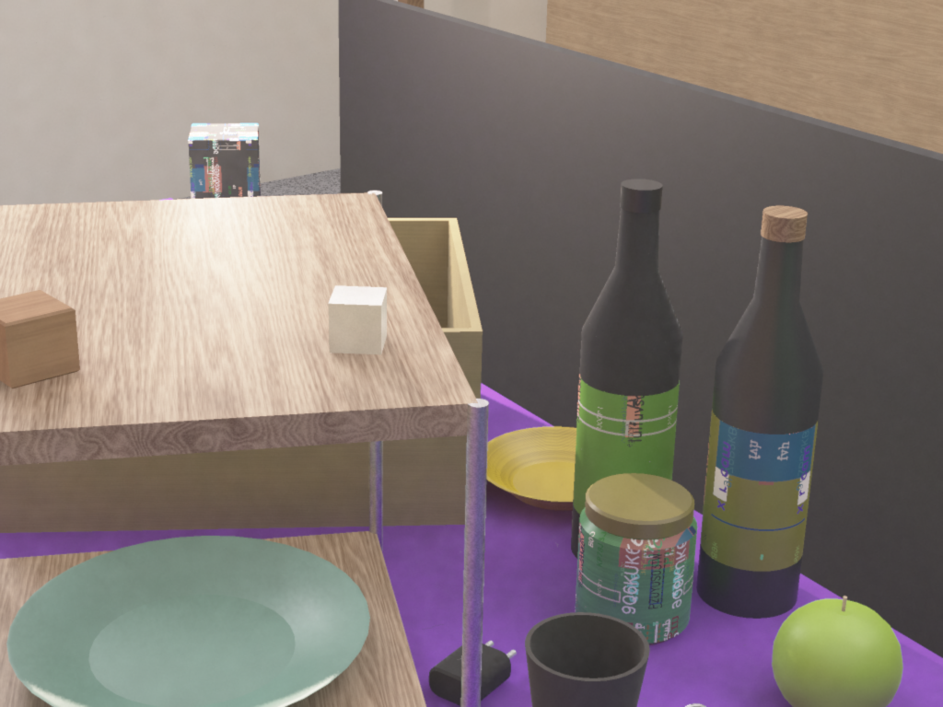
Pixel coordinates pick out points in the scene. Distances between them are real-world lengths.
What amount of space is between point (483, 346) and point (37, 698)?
3.613ft

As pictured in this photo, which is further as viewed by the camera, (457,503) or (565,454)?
(565,454)

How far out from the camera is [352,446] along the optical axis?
4.006 feet

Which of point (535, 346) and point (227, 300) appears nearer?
point (227, 300)

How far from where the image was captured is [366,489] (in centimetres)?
123.6

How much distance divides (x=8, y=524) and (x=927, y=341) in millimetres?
818

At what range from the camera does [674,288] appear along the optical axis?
1.68 meters

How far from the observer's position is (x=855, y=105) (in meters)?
4.59

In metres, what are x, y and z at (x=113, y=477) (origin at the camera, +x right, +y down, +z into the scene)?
(-0.284, 0.098, 1.215)

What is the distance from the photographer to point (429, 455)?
1229mm

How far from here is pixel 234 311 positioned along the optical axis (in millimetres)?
873

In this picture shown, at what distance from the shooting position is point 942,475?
1411 millimetres

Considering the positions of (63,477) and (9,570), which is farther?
(63,477)

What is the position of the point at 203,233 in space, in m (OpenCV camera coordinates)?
(-0.176, -0.079, 1.006)

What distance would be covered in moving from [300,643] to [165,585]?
0.411 ft

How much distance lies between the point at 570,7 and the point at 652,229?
447.4 centimetres

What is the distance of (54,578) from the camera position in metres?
1.08
